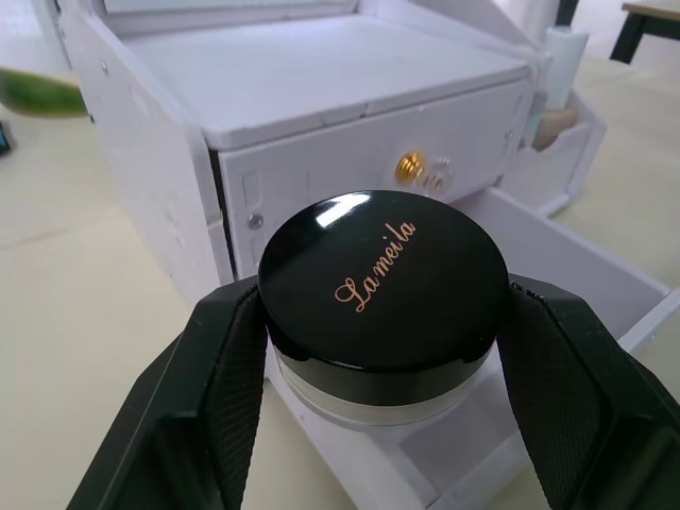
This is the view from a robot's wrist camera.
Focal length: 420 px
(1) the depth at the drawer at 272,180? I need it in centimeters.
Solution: 13.2 centimeters
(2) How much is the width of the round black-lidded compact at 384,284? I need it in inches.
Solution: 1.9 inches
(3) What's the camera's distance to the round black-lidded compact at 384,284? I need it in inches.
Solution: 3.2 inches
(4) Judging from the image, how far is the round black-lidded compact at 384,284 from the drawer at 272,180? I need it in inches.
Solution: 2.6 inches
